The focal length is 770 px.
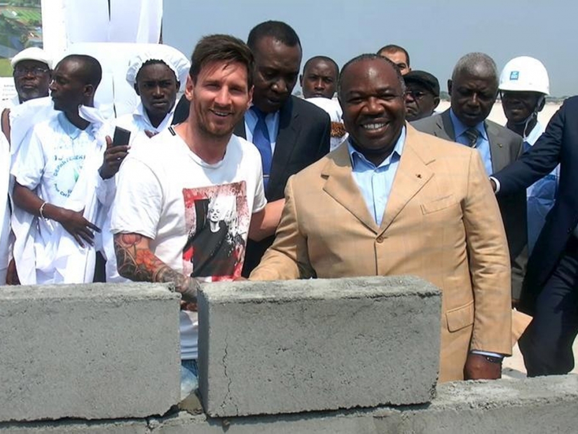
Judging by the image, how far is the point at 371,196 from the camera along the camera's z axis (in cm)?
296

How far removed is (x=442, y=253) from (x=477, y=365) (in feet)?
1.47

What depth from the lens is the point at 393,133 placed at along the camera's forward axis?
2.95m

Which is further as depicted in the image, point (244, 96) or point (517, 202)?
point (517, 202)

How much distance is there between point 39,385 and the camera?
7.76 feet

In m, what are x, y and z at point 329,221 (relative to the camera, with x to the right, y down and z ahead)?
(0.15, 0.02, 2.93)

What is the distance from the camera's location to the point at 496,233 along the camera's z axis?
2941 millimetres

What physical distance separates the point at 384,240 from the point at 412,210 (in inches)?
5.9

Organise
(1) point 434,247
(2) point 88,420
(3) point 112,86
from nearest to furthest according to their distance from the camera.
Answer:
(2) point 88,420 → (1) point 434,247 → (3) point 112,86

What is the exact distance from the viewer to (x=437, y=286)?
2726 mm

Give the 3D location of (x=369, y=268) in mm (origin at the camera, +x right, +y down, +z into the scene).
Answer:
(301, 194, 2897)

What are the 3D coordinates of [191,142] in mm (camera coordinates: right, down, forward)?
(-363, -275, 2867)

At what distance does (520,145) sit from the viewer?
4395mm

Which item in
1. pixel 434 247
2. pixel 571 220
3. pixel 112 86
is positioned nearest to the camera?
pixel 434 247

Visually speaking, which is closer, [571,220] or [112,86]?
[571,220]

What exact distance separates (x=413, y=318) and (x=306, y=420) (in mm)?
484

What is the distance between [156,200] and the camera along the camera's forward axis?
274 cm

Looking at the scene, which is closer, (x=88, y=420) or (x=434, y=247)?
(x=88, y=420)

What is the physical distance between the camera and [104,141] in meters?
4.76

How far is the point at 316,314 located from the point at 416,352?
37 cm

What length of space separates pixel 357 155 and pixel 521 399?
1088mm

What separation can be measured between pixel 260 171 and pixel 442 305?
94 cm

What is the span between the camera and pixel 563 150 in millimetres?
4156
